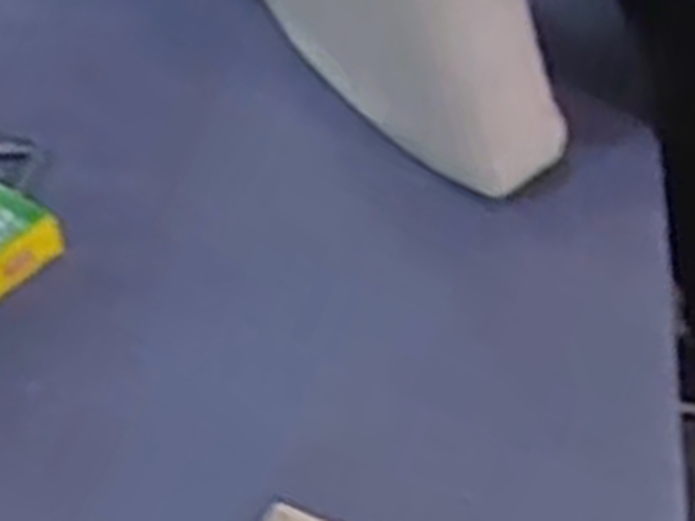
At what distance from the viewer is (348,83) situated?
3.572ft

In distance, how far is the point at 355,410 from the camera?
889 millimetres

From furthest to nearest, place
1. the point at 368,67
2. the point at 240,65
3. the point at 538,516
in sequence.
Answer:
the point at 240,65, the point at 368,67, the point at 538,516

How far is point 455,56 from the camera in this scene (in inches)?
37.53

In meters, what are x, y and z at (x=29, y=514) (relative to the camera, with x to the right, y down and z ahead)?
(-0.184, 0.148, 0.838)

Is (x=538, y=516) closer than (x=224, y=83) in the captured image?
Yes

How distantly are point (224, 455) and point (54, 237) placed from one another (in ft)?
0.787

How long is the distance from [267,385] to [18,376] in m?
0.177

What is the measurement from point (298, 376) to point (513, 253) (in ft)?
0.594

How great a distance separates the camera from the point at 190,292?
99.6cm

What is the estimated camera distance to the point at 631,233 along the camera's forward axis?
1.005 m

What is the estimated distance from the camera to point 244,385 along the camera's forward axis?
0.906 m

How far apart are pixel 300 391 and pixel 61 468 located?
15.1 cm

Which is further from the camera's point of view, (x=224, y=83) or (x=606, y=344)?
(x=224, y=83)

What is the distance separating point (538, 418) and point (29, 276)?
36.5cm

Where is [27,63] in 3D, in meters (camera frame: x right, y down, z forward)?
(-0.278, -0.172, 1.267)

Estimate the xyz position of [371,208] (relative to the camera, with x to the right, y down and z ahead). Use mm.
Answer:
(17, -36, 985)

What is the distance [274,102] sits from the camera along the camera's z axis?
1.146 m

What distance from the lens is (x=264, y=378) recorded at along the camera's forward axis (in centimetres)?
90.1

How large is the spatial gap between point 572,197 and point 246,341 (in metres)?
0.261

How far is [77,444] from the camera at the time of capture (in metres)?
0.892

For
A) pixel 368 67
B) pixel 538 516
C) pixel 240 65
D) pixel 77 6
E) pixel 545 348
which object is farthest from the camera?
pixel 77 6

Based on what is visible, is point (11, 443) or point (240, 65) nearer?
point (11, 443)
